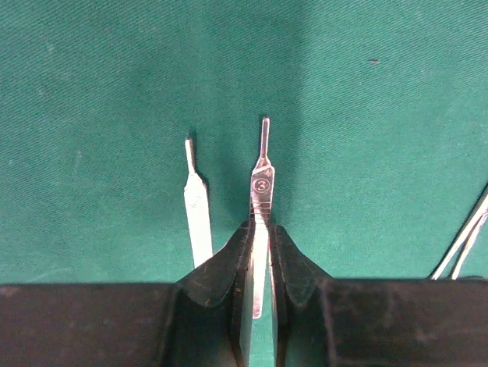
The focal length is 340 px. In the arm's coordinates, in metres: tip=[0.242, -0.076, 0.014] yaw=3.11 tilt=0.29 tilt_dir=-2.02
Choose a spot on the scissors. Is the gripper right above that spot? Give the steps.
Scissors: at (467, 236)
Spot straight below the gripper: (260, 227)
Offset right in the picture ≈ 0.106 m
Offset up in the picture ≈ -0.017 m
Picture right, in the arm's axes = (cos(yaw), sin(yaw)) = (cos(3.11), sin(3.11)) = (-1.000, 0.032)
Picture up, in the arm's axes = (-sin(yaw), cos(yaw)) = (-0.032, -1.000)
Move = offset right × picture right + offset up × picture up = 0.106 × (-1.000, 0.032) + (-0.017) × (-0.032, -1.000) = (-0.105, 0.020) m
New position = tip + move = (0.242, -0.076) + (-0.105, 0.020) = (0.137, -0.056) m
Length of the move = √((-0.105)² + 0.020²) = 0.107 m
Lined up (within 0.02 m)? 0.107 ≥ 0.02, so no
